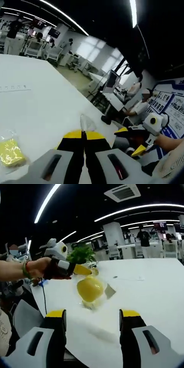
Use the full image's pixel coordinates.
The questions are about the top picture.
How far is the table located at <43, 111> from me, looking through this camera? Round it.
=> 0.3 meters
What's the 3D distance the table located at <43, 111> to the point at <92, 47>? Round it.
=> 5.4 meters
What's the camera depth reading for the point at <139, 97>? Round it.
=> 3.9 meters
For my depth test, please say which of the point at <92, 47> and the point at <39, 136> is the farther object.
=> the point at <92, 47>
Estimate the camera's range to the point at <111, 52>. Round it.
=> 4.5 meters
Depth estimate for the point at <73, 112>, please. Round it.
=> 0.5 meters
